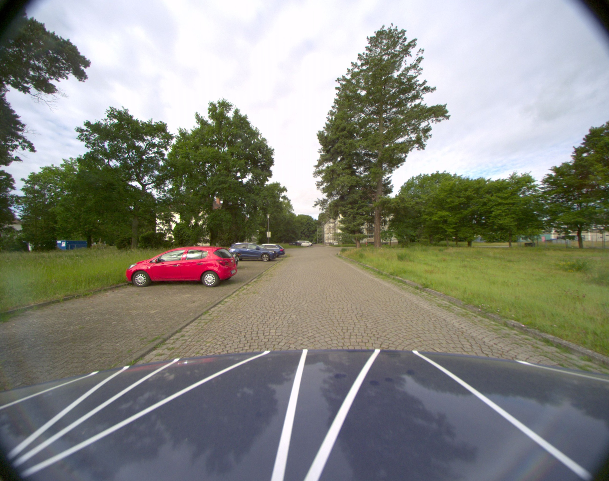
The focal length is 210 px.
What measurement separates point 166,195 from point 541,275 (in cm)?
3388

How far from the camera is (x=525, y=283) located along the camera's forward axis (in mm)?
7765

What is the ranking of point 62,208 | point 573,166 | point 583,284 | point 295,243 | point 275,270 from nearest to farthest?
1. point 583,284
2. point 275,270
3. point 573,166
4. point 62,208
5. point 295,243

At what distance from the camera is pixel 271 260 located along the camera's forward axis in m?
18.1

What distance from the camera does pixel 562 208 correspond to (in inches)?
833

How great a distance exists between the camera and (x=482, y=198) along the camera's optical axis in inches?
1254

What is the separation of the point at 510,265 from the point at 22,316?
19557 mm

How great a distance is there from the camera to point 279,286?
823cm

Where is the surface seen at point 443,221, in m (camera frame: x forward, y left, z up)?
(35.07, -22.68, 3.44)

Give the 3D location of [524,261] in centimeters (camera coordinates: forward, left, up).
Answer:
(1308, -1336, -113)

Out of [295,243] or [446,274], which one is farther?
[295,243]

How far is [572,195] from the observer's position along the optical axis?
66.2ft

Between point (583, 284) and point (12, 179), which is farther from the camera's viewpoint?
point (12, 179)

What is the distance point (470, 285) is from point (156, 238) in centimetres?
4016

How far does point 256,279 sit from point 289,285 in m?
2.44

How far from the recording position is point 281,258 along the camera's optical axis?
2219cm

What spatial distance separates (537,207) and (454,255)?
14653 millimetres

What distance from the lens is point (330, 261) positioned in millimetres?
17854

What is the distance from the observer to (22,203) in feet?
105

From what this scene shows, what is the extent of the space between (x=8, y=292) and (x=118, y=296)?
224 cm

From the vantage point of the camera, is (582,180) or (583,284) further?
(582,180)

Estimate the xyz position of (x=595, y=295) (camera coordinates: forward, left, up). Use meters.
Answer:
(5.81, -7.86, -1.42)

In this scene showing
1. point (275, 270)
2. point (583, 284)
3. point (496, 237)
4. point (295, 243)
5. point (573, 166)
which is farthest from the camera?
point (496, 237)
